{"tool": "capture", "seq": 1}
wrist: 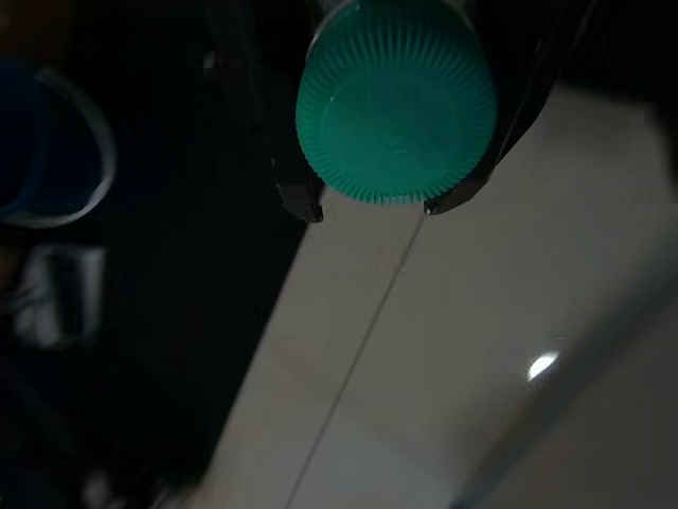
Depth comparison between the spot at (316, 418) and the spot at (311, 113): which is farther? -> spot at (316, 418)
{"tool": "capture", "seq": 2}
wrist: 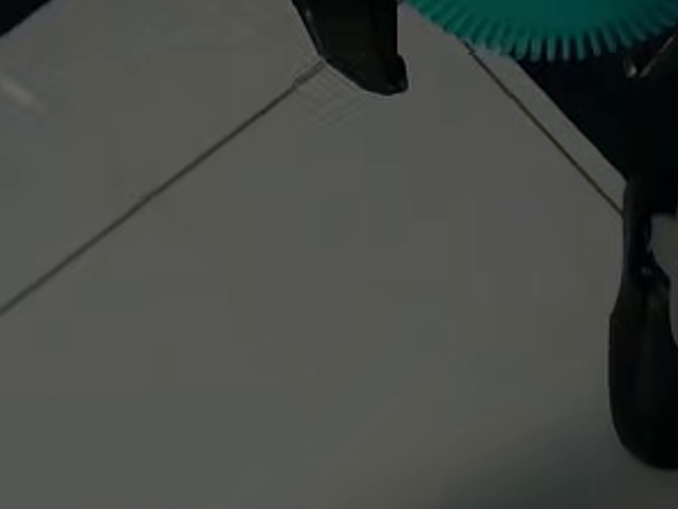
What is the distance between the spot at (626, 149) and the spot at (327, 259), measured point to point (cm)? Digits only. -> 22.9
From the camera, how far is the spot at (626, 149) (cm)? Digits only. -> 63.1
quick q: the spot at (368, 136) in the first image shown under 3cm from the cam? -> No.
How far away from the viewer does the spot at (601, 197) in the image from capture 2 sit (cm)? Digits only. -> 62.7
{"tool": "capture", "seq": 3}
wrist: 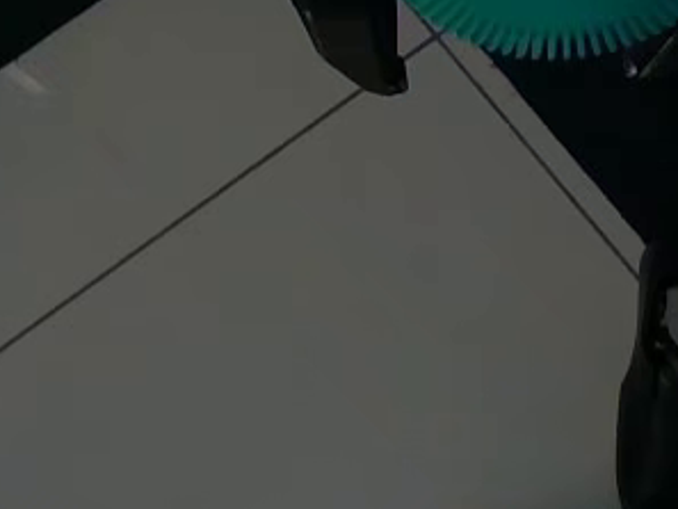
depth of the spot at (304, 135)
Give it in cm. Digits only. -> 68.0
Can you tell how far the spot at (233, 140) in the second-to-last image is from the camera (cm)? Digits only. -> 69.6
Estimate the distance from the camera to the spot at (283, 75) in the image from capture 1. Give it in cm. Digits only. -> 6.4
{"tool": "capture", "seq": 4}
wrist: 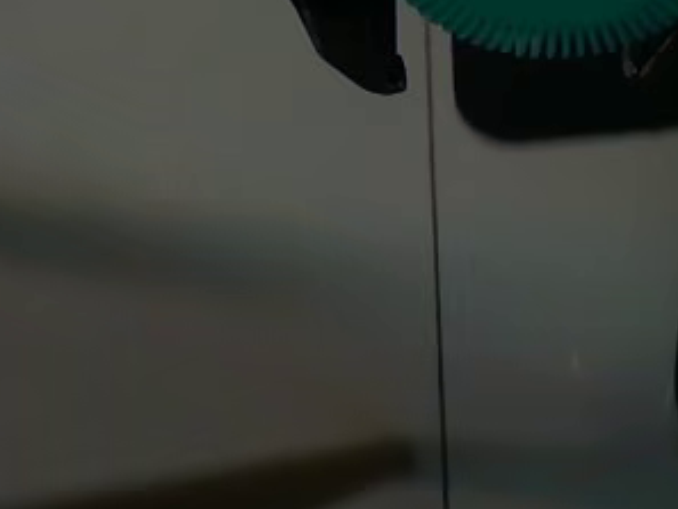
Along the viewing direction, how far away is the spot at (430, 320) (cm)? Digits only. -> 61.9
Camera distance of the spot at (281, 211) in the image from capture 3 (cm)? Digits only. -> 67.1
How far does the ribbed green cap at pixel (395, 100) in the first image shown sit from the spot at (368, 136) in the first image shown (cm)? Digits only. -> 0.7
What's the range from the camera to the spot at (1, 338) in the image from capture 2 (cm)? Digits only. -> 70.8
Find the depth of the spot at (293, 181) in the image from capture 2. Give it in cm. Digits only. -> 67.9
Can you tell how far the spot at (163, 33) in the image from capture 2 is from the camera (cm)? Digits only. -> 72.5
